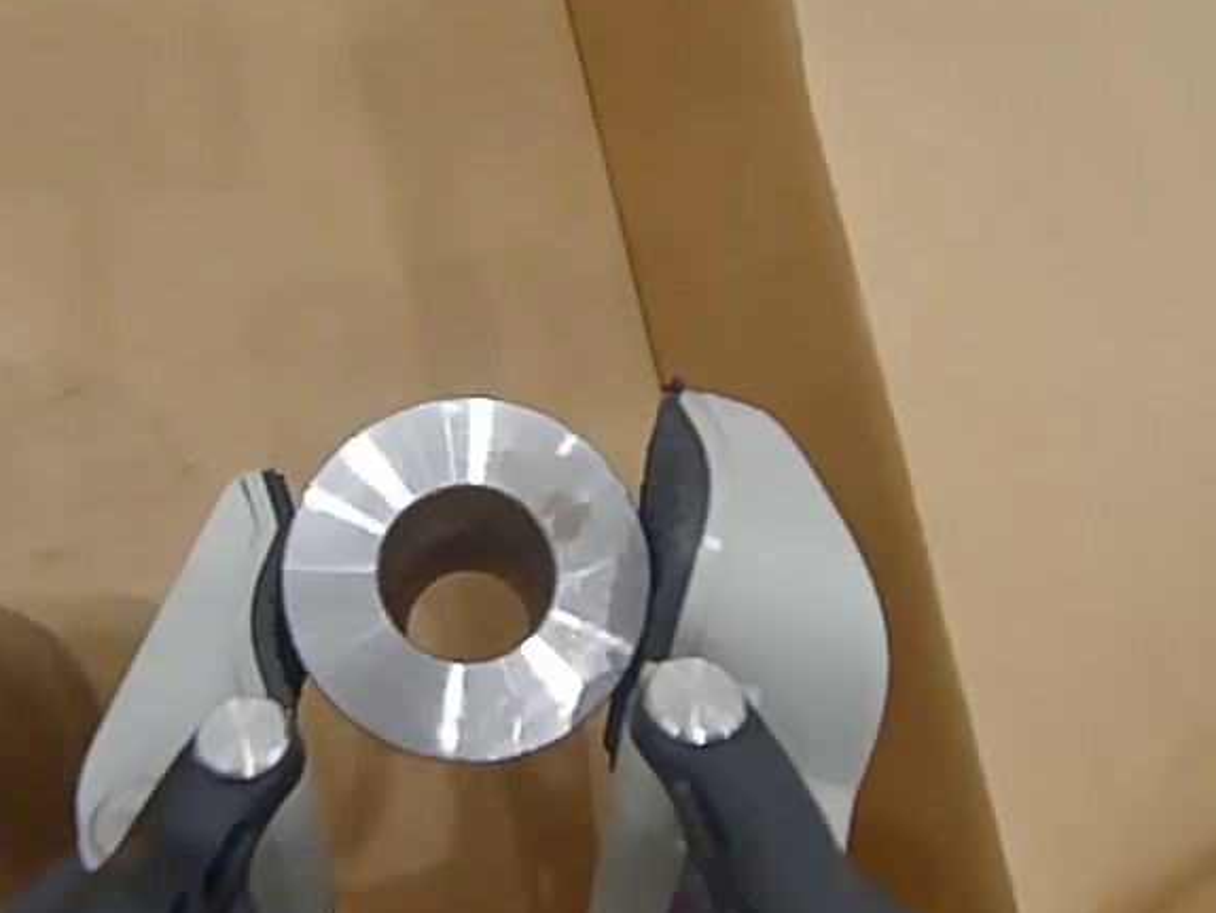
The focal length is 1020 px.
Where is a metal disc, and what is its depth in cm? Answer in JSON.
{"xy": [467, 484], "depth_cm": 11.3}
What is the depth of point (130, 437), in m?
0.184
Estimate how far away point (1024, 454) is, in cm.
14.0
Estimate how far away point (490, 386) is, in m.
0.192
